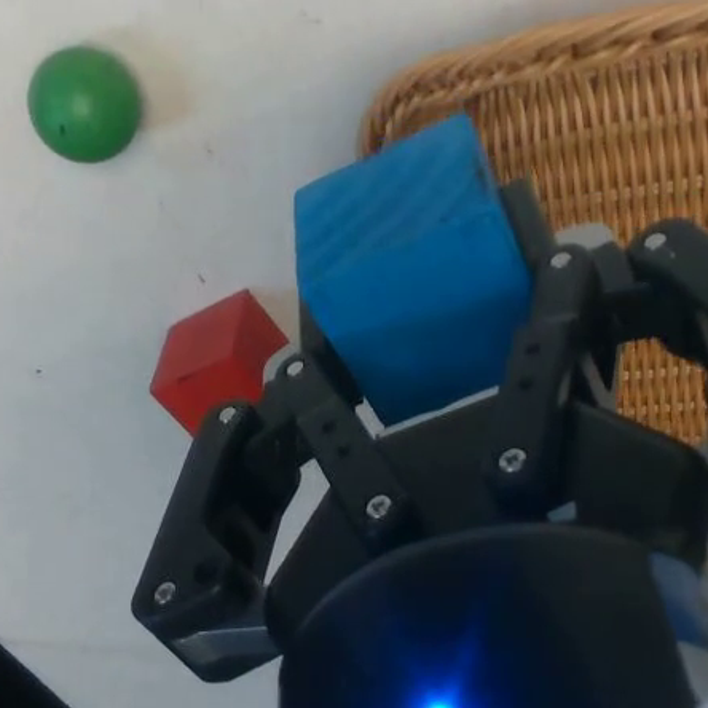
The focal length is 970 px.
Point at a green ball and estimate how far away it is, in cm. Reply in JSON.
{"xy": [83, 104], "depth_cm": 36.9}
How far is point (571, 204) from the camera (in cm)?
40.1
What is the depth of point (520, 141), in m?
0.385
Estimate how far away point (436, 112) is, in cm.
34.7
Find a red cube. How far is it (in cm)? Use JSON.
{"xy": [216, 359], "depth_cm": 43.6}
